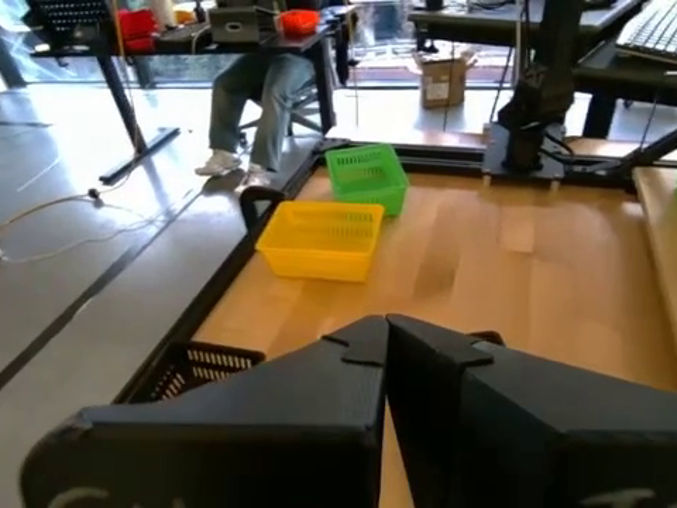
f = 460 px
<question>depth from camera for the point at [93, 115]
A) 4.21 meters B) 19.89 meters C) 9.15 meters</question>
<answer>A</answer>
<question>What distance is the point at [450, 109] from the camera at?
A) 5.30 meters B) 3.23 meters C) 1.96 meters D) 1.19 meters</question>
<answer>B</answer>
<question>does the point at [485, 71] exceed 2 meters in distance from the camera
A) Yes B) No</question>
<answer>A</answer>
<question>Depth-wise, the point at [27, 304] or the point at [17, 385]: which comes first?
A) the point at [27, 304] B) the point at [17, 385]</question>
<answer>B</answer>
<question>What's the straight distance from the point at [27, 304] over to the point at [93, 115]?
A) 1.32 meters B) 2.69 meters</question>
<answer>B</answer>
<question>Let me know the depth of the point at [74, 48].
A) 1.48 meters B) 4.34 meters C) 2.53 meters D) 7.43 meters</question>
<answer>C</answer>
